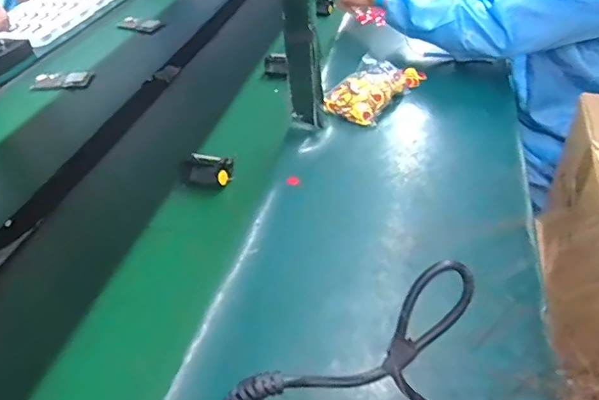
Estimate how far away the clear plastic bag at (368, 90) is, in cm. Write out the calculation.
Endpoints: (323, 108), (426, 75)
Physical span ≈ 19.6 cm
Span in the image = √((426 − 323)² + (108 − 75)²) = 108 px
Focal length ≈ 500 px
Distance = focal length × physical span / span in the image = 500 × 19.6 / 108 = 90.7 cm
